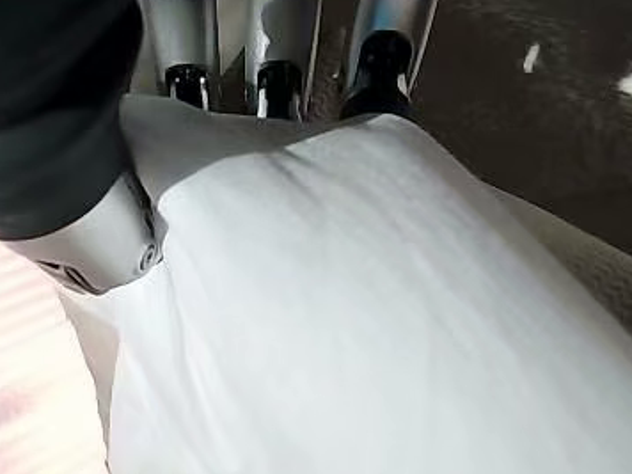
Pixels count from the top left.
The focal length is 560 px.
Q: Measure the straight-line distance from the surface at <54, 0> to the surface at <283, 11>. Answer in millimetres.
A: 88 mm.
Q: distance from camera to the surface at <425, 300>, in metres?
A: 0.097 m.
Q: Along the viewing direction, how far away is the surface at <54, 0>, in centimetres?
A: 5.9 cm.
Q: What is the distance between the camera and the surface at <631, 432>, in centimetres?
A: 9.4 cm.
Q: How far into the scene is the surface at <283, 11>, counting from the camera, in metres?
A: 0.139 m.
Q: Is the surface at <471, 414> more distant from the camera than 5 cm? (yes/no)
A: Yes.
